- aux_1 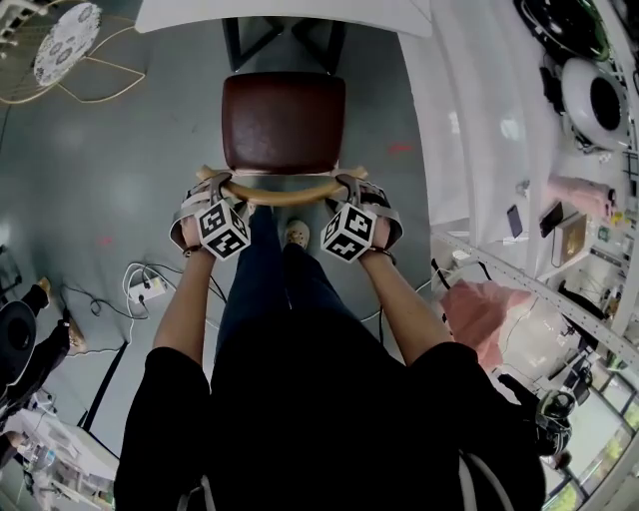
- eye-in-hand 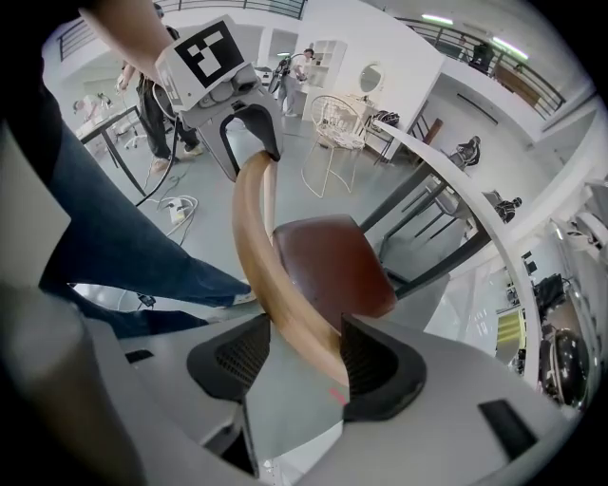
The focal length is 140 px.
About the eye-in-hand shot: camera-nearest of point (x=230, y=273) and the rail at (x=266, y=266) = rail at (x=266, y=266)
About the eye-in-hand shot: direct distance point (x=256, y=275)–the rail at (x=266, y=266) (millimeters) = 11
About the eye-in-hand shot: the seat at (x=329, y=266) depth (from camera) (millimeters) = 375
